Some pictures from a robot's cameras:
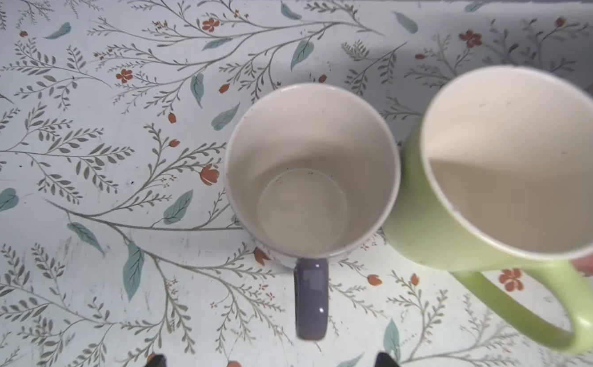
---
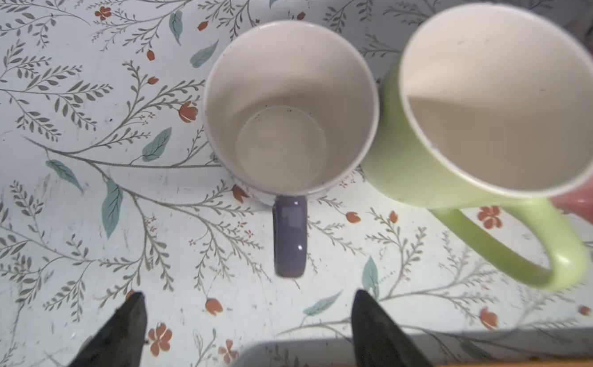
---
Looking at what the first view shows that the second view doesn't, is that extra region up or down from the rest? up
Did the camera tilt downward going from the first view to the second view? yes
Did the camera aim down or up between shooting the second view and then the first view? up
